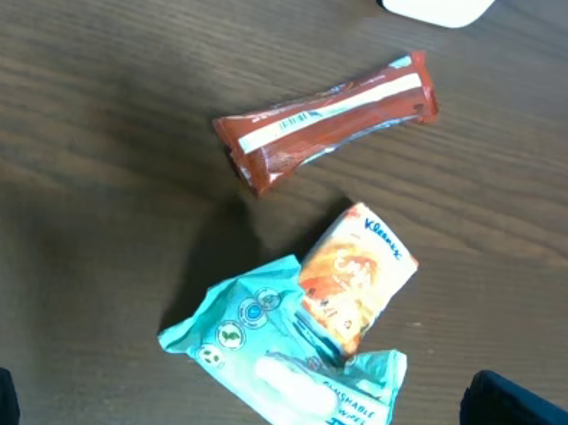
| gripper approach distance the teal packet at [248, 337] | 9.7 centimeters |
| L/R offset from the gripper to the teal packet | 0.5 centimeters right |
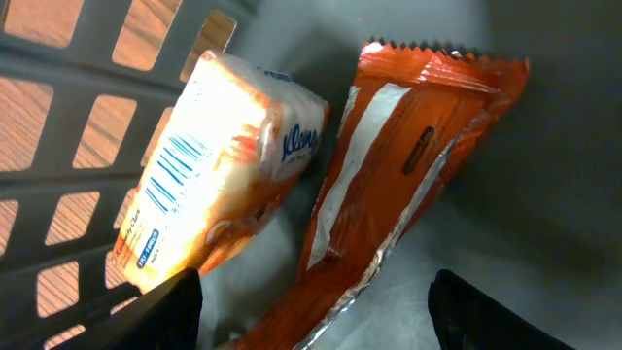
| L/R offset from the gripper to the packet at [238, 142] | 1.7 centimeters left |
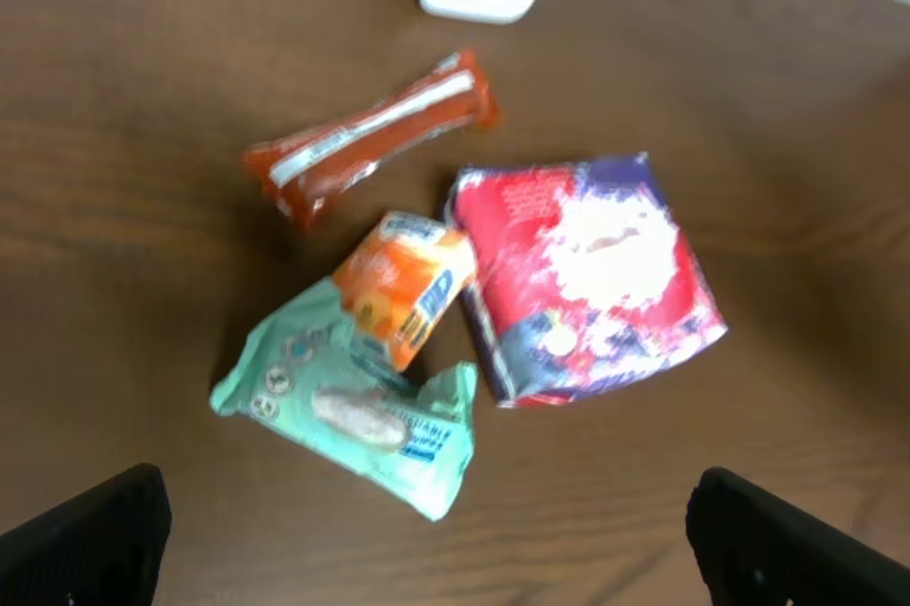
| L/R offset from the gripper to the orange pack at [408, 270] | 0.8 centimeters left |
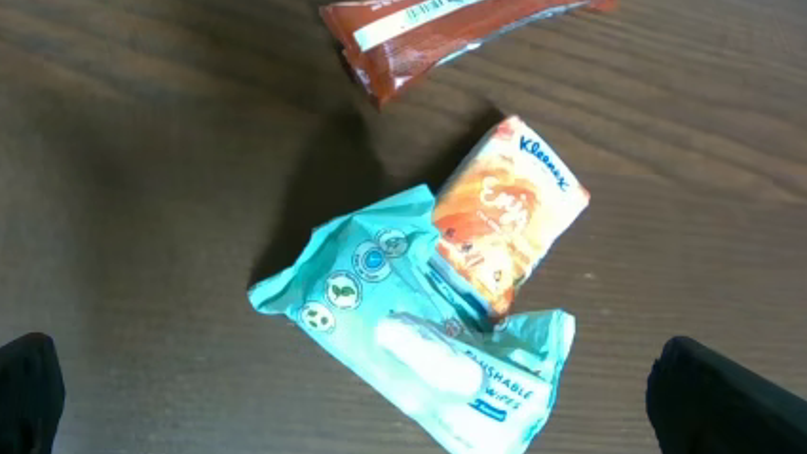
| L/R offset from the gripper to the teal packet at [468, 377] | 4.0 centimeters right |
